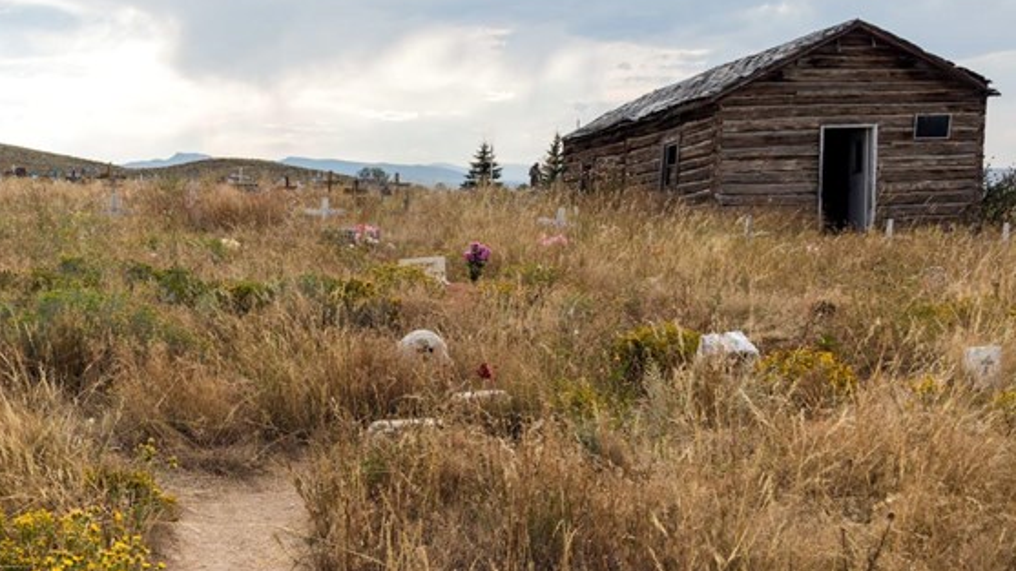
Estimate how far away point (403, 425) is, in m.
4.410
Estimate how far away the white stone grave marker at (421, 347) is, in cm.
580.9
